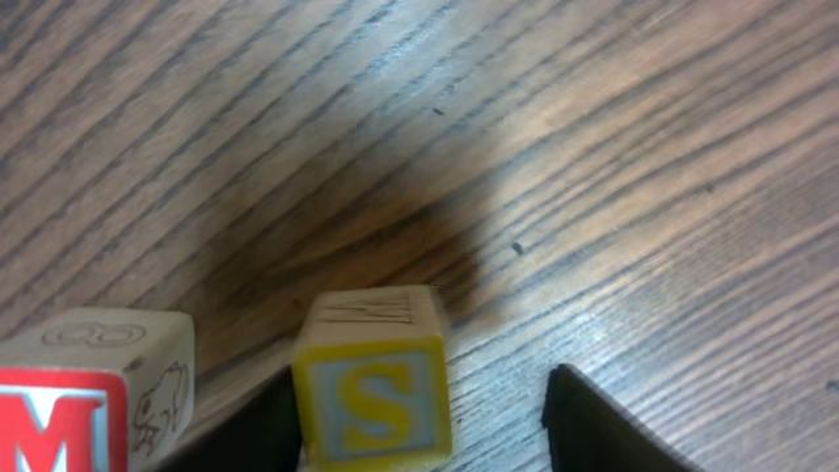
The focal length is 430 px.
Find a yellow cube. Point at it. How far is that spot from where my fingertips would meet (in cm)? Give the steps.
Where the fingertips would meet: pixel (416, 387), depth ≈ 9.5 cm
Yellow cube: pixel (371, 382), depth ≈ 7.7 cm
Forward = object depth − fingertip depth = 7.7 − 9.5 = -1.8 cm
Right of the fingertips ≈ -0.8 cm
Down from the fingertips ≈ -0.8 cm
Straight-line distance = √(forward² + right² + down²) = √((-1.8)² + (-0.8)² + (-0.8)²) = 2.1 cm
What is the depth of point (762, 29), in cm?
10.4
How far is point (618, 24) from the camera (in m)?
0.101
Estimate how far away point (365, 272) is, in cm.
10.9
